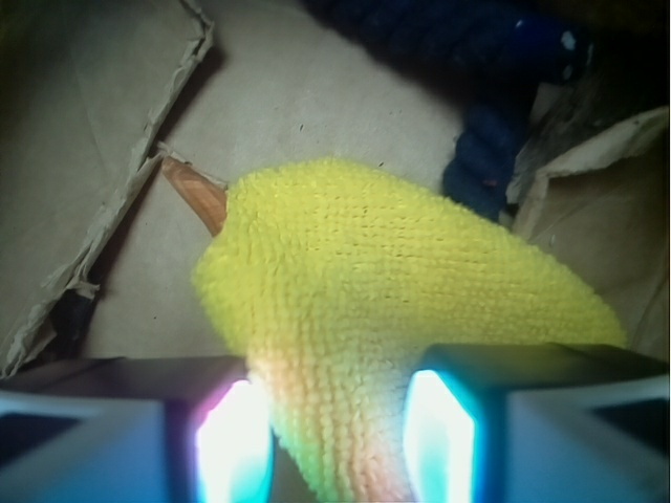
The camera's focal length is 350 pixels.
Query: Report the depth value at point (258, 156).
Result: 4.5in
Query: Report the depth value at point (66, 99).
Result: 4.9in
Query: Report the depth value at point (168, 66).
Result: 4.6in
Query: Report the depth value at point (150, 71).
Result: 4.7in
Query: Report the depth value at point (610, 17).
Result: 3.5in
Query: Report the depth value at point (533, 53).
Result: 2.8in
